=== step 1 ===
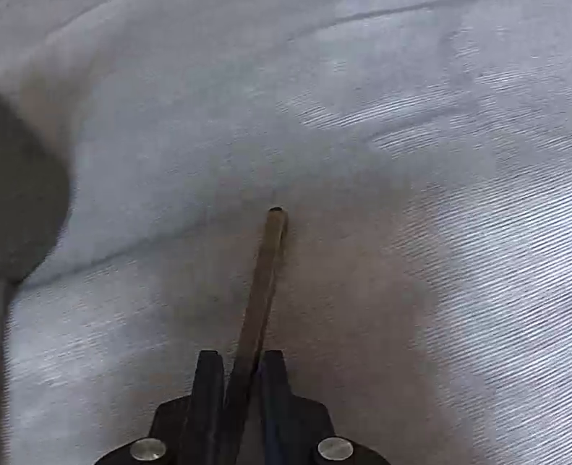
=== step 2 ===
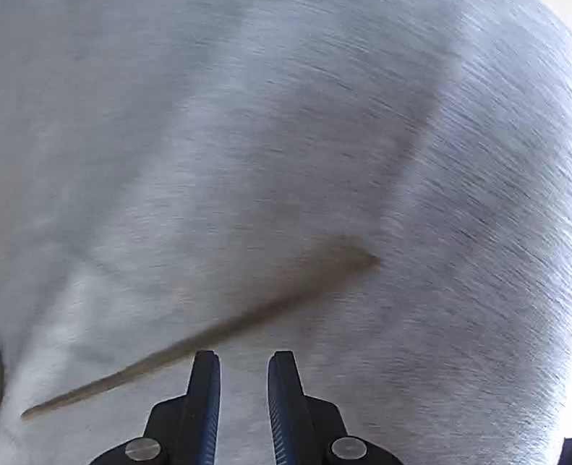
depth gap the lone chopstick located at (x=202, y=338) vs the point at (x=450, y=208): 46 mm.
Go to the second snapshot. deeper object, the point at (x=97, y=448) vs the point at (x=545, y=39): The point at (x=97, y=448).
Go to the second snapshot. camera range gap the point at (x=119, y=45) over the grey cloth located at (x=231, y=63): 47 mm.
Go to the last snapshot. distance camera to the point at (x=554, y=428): 116 mm.
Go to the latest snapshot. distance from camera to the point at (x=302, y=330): 165 mm.
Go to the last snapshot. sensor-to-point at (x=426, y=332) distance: 142 mm.
